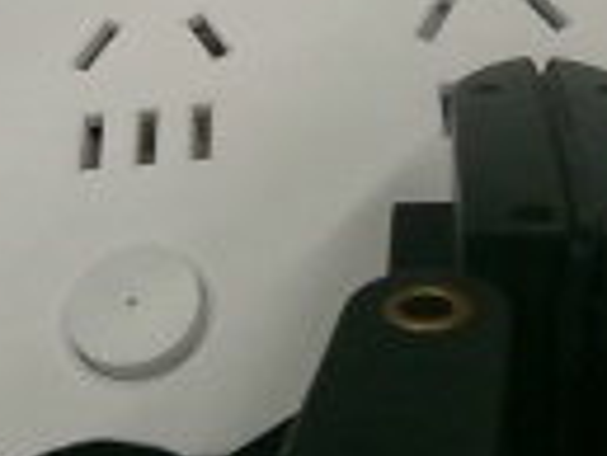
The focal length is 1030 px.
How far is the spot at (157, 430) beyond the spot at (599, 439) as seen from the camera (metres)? 0.024
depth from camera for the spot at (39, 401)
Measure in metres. 0.112
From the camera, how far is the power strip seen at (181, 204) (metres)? 0.121
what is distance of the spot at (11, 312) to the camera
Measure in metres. 0.117
